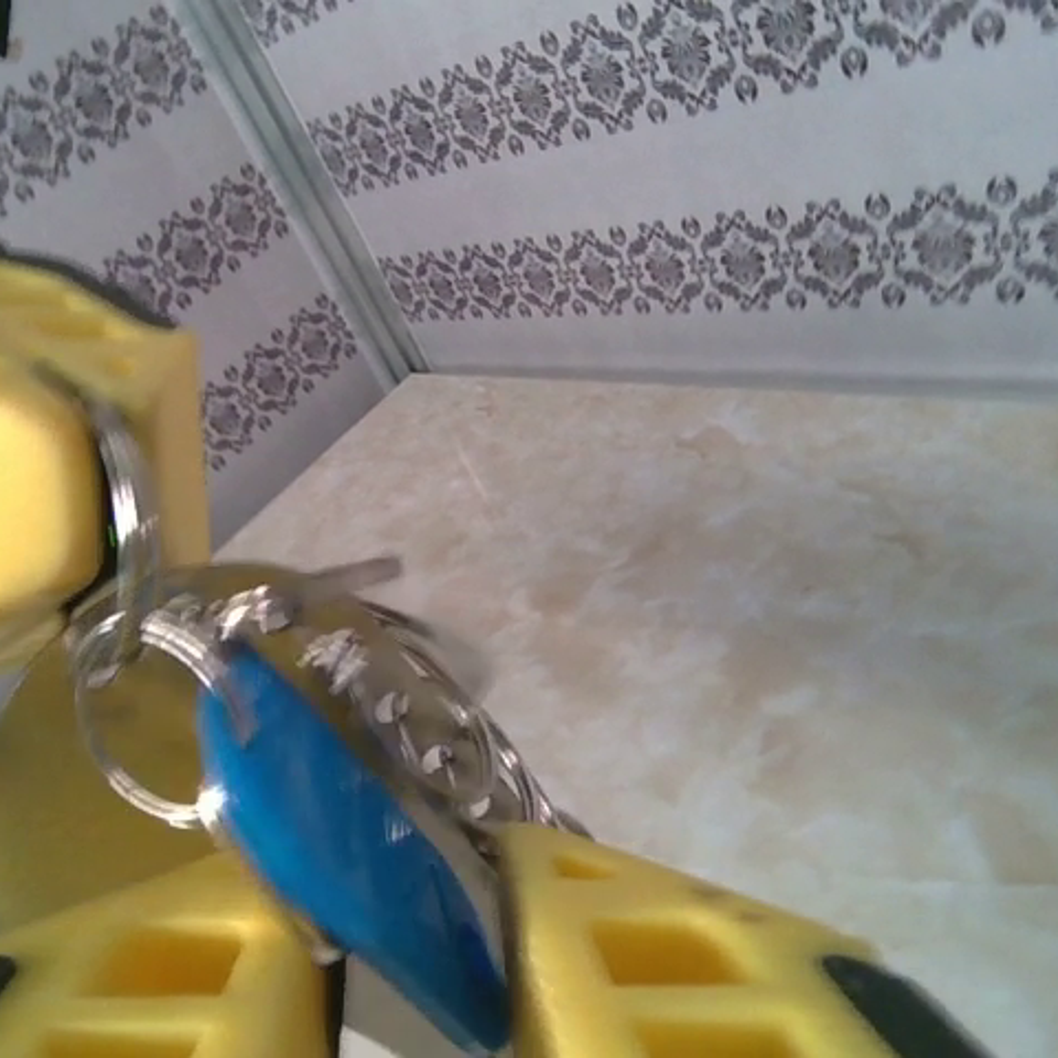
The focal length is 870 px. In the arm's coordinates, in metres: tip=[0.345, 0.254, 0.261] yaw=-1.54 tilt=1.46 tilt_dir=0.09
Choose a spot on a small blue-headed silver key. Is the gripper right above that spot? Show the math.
Small blue-headed silver key: at (340, 849)
Going straight down, the gripper lands at: (422, 865)
Offset right in the picture ≈ 0.004 m
Offset up in the picture ≈ -0.015 m
Picture right, in the arm's axes = (cos(yaw), sin(yaw)) = (cos(-1.54), sin(-1.54)) = (0.031, -1.000)
Picture up, in the arm's axes = (-sin(yaw), cos(yaw)) = (1.000, 0.031)
Move = offset right × picture right + offset up × picture up = 0.004 × (0.031, -1.000) + (-0.015) × (1.000, 0.031) = (-0.015, -0.004) m
New position = tip + move = (0.345, 0.254) + (-0.015, -0.004) = (0.330, 0.250) m
Length of the move = √((-0.015)² + (-0.004)²) = 0.016 m
Lined up (within 0.02 m)? 0.016 < 0.02, so yes
